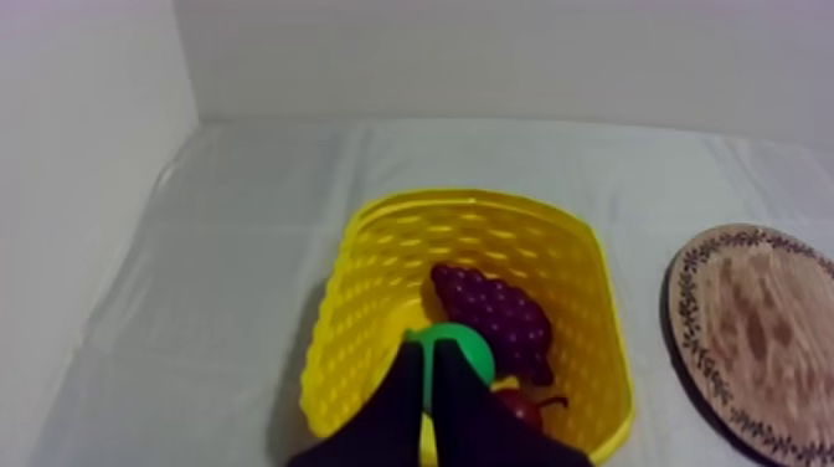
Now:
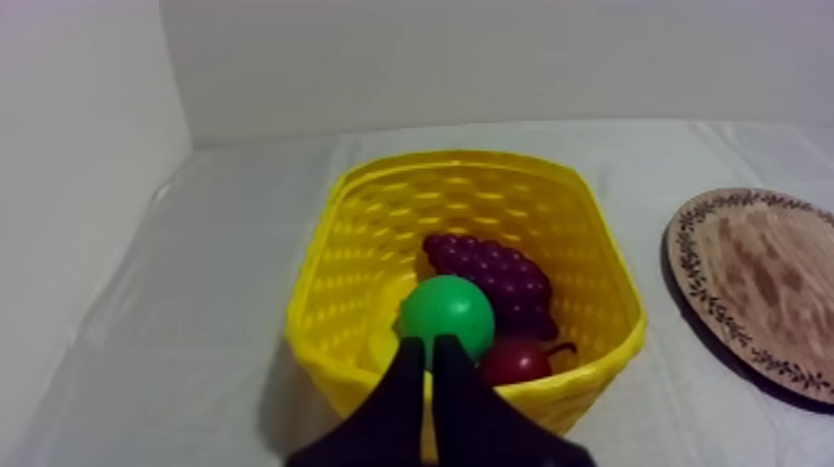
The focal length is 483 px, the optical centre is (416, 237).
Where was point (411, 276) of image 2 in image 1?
[416, 301]
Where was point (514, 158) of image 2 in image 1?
[530, 201]
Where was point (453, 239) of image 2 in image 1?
[461, 272]
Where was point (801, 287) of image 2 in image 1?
[789, 342]
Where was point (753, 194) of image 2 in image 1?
[760, 233]
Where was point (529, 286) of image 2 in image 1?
[530, 335]
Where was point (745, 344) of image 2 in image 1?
[725, 402]
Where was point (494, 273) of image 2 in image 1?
[499, 319]
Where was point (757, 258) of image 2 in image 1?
[753, 306]
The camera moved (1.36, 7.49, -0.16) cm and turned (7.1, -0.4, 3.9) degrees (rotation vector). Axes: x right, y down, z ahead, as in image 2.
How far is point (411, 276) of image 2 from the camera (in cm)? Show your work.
Match in image 1: (416, 301)
Lens distortion: small
Corrected for the turn = (416, 301) rotated by (-7.1, 0.4, -3.9) degrees = (426, 363)
Parallax in y = 363 − 276 = 87 px
Pixels from centre = 363 − 237 = 126 px
Depth = (focal length × move down − pixels from centre × move ahead) / parallax = (483 × 7.49 − 126 × (-0.16)) / 87 = (3617.67 − (-20.16)) / 87 = 3637.83 / 87 = 41.8 cm
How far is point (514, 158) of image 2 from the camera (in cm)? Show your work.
Match in image 1: (530, 201)
Lens distortion: small
Corrected for the turn = (530, 201) rotated by (-7.1, 0.4, -3.9) degrees = (533, 253)
Parallax in y = 253 − 158 = 95 px
Pixels from centre = 253 − 237 = 16 px
Depth = (focal length × move down − pixels from centre × move ahead) / parallax = (483 × 7.49 − 16 × (-0.16)) / 95 = (3617.67 − (-2.56)) / 95 = 3620.23 / 95 = 38.1 cm
